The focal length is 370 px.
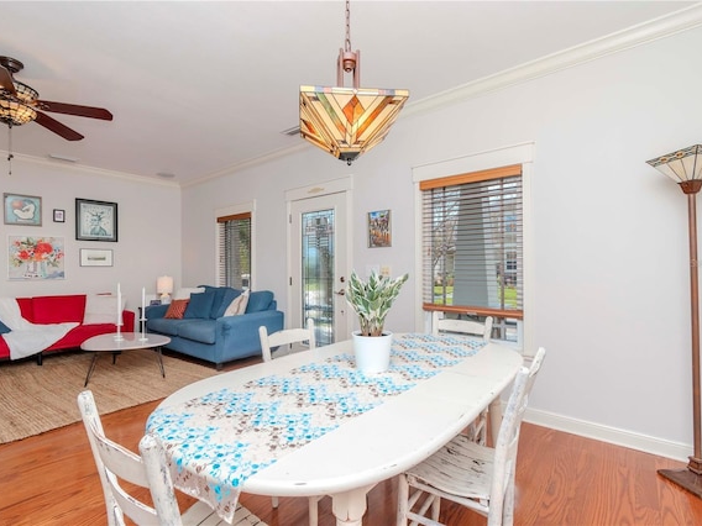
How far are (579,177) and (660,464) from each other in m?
1.82

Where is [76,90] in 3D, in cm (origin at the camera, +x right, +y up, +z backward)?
(-226, 141, -294)

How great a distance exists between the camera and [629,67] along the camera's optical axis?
2.42 meters

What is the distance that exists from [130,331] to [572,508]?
5050mm

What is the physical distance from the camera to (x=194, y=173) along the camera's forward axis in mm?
5567

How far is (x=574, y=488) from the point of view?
1.95 meters

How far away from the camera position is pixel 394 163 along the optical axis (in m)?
3.52

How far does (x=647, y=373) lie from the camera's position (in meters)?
2.36

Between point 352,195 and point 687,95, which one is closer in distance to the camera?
point 687,95

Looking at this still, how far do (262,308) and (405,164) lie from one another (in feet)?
8.07

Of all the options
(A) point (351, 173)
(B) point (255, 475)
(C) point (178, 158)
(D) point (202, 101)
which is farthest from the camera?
(C) point (178, 158)

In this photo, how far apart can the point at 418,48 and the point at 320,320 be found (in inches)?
113

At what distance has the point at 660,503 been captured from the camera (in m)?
1.85

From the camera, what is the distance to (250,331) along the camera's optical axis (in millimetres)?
4250

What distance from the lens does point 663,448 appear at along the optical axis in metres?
2.29

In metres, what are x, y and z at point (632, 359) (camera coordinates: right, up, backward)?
(1.78, -0.62, -2.40)

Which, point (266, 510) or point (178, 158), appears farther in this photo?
point (178, 158)

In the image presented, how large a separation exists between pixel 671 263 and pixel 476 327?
1218 millimetres

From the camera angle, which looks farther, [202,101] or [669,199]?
[202,101]

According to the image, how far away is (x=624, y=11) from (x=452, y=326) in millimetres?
2113

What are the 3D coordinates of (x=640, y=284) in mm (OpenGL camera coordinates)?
(1814, -136, -2378)

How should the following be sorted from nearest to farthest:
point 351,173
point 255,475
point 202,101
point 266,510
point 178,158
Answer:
point 255,475, point 266,510, point 202,101, point 351,173, point 178,158

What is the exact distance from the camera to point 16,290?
4608 mm
